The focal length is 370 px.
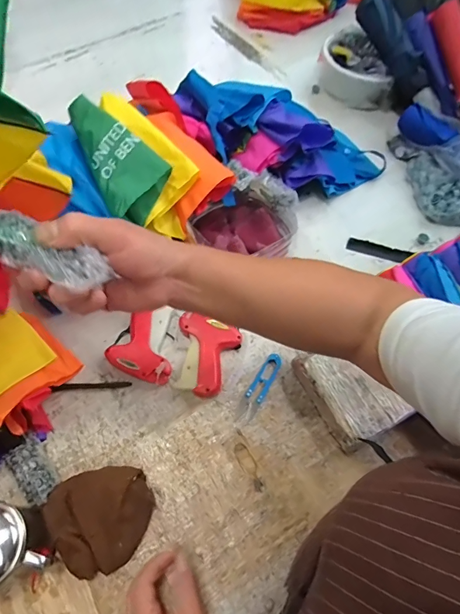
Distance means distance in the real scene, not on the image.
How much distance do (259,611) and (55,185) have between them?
0.524m

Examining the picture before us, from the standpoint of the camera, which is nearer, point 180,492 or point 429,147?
point 180,492

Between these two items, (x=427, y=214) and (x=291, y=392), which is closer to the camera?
(x=291, y=392)

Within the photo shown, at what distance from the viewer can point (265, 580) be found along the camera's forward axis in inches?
17.02

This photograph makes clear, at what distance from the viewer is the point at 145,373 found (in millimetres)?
528

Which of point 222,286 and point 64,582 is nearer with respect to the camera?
point 222,286

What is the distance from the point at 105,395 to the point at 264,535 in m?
0.283

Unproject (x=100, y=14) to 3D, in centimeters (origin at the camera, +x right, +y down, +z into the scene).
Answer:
(-44.9, -101.0, 130.6)

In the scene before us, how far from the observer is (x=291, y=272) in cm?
33.5

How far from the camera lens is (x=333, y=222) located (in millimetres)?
712

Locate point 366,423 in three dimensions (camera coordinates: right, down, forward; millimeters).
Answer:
(179, 153, 486)

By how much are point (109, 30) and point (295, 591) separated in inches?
65.34

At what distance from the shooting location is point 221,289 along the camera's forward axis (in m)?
0.319

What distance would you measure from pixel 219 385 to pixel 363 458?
221 millimetres

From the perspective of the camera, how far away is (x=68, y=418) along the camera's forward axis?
51.1 centimetres

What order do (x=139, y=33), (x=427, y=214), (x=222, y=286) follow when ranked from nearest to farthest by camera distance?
(x=222, y=286) < (x=427, y=214) < (x=139, y=33)

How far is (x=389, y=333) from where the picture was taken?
11.84 inches

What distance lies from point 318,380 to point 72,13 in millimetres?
1479

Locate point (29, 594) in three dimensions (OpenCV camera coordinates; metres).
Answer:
(-0.230, 0.330, 0.412)

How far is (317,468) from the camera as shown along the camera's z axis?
1.635 feet

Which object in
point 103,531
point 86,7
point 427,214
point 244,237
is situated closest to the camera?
point 103,531

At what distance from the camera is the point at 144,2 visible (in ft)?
4.282

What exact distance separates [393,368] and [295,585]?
0.816ft
